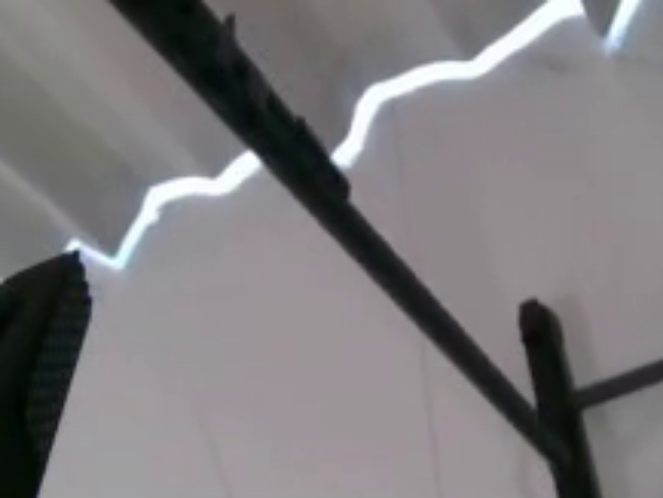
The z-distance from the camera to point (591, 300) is 106 cm.
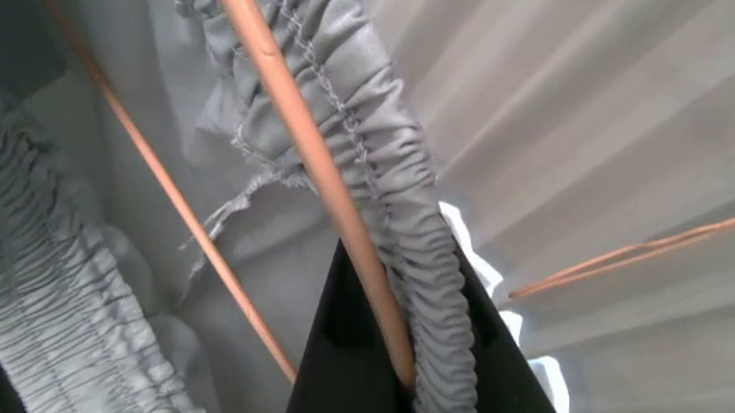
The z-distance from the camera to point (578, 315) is 123 cm.
